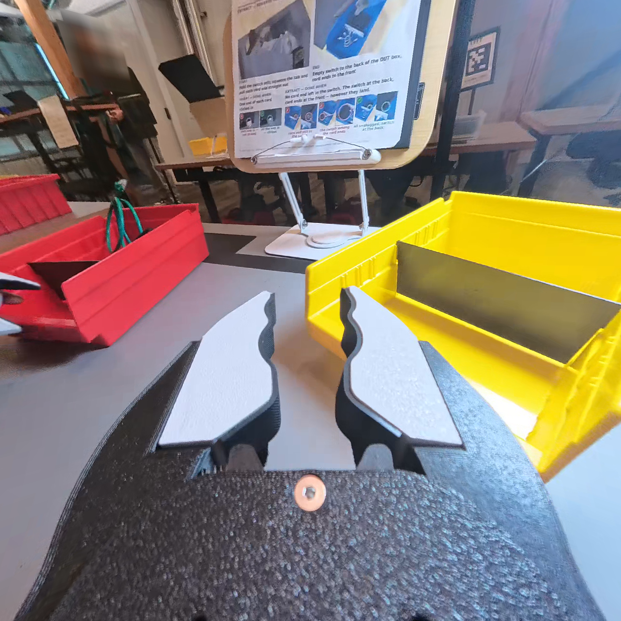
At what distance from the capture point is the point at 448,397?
0.239 feet

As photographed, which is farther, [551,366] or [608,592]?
[551,366]

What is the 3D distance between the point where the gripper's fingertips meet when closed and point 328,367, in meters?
0.15

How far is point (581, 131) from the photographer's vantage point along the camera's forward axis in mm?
1078

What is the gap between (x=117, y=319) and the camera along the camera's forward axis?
348 millimetres

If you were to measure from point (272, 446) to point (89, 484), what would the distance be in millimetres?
185

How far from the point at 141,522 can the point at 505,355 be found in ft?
1.02

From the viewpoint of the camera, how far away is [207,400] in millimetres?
72

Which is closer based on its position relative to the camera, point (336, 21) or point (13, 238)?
point (336, 21)

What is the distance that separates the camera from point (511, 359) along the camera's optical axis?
257 mm

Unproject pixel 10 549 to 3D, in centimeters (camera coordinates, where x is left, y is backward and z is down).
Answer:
(21.3, -18.5, 17.0)

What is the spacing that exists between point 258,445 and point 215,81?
5895mm

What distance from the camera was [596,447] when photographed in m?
0.19

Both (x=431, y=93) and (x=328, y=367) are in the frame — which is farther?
(x=431, y=93)

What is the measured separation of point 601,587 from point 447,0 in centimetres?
52.6

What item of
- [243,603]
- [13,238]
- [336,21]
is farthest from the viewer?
[13,238]

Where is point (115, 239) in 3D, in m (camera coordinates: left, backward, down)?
(0.402, -0.539, -0.146)

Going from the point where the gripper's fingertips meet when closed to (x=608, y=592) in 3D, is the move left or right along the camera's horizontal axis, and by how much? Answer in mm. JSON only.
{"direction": "right", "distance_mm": 158}

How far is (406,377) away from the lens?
0.08 metres

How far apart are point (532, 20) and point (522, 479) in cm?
272.0

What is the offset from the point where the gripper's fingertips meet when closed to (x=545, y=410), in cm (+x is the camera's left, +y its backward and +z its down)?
(-18.6, -6.2, 8.8)

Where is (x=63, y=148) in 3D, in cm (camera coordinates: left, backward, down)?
(202.0, -212.8, -132.5)

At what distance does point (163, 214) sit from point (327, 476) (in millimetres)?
598

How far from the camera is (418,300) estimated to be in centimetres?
33.3

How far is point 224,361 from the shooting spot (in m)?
0.09

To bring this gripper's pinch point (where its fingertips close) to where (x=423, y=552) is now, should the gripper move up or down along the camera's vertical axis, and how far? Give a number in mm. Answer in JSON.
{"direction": "down", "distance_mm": 48}

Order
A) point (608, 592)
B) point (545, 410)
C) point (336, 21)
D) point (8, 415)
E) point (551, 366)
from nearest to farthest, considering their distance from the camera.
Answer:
point (608, 592)
point (545, 410)
point (551, 366)
point (8, 415)
point (336, 21)
